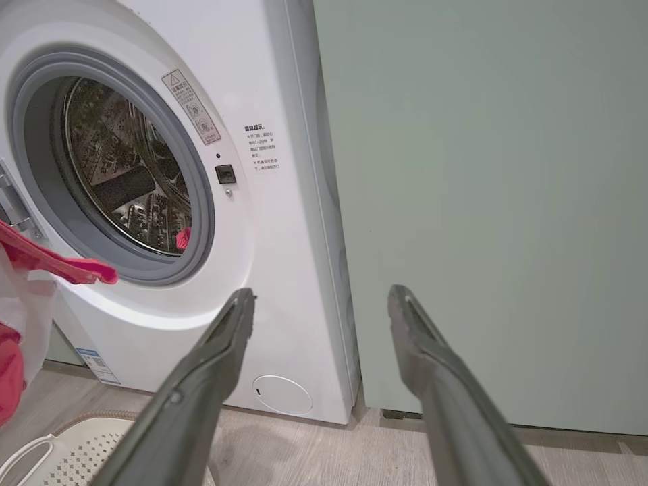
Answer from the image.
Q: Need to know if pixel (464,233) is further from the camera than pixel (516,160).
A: yep
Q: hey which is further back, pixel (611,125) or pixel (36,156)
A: pixel (36,156)
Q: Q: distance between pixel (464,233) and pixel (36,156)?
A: 24.0 inches
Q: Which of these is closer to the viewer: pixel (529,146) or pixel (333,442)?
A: pixel (529,146)
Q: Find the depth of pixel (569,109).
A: 10.8 inches
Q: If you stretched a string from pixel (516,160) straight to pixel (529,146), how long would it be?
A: 0.6 inches
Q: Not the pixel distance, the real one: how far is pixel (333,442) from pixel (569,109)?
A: 23.2 inches
